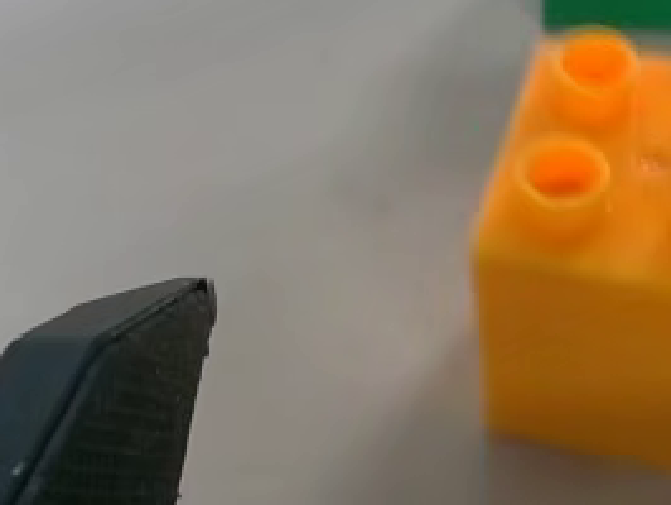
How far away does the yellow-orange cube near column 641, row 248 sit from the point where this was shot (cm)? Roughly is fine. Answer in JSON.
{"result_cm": 10}
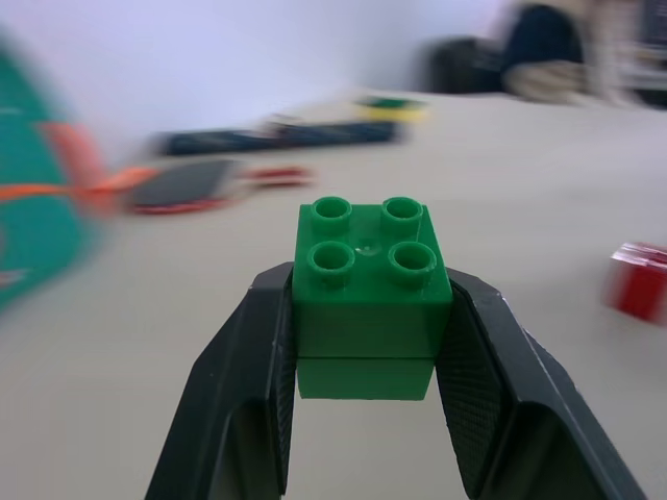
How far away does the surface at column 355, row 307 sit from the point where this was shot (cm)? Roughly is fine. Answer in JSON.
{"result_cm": 8}
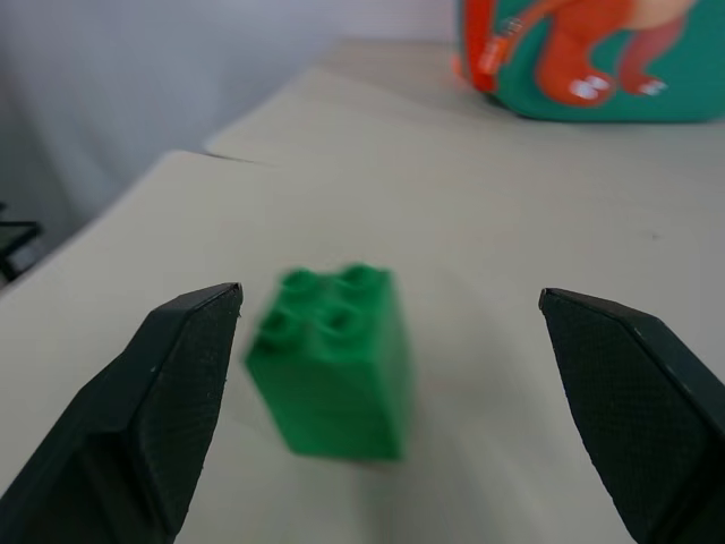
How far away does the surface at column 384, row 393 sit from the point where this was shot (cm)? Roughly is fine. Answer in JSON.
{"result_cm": 11}
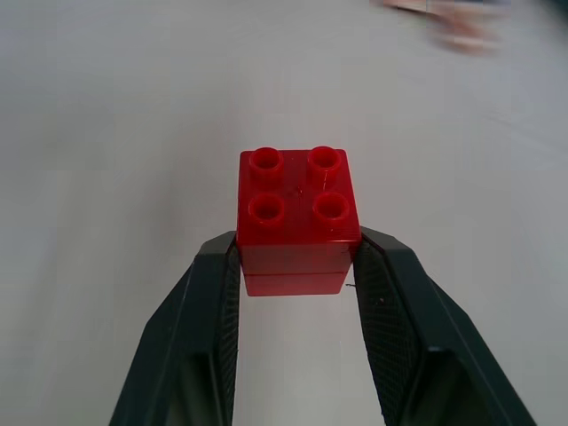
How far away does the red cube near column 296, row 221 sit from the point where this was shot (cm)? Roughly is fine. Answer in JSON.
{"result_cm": 9}
